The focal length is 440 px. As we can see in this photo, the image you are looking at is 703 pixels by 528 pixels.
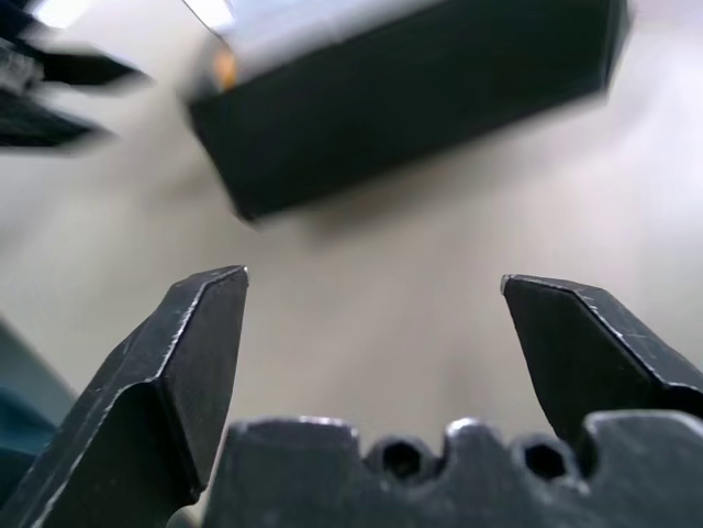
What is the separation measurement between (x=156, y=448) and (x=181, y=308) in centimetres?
2.1

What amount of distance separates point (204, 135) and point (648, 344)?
0.577 feet

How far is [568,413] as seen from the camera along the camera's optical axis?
0.248 ft

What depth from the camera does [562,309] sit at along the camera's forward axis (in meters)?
0.08

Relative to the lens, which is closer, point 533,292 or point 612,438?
point 612,438

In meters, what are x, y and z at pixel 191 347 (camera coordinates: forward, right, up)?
(0.066, -0.024, -0.013)

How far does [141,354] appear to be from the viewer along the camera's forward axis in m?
0.06

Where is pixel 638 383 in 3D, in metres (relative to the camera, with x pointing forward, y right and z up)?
(0.060, 0.041, -0.017)

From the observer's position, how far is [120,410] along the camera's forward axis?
2.14 inches

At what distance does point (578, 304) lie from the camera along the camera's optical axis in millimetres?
72

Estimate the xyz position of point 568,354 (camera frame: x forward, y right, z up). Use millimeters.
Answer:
(76, 39, -16)

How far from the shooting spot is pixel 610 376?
6.5 cm

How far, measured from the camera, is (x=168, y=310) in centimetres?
6.9

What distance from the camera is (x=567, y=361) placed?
0.250 feet

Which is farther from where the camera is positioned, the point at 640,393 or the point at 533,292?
the point at 533,292

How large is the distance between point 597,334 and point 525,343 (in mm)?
27

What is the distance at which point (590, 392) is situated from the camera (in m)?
0.07

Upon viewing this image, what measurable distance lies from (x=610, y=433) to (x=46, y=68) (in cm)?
32.6

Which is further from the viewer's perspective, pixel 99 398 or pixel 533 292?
pixel 533 292
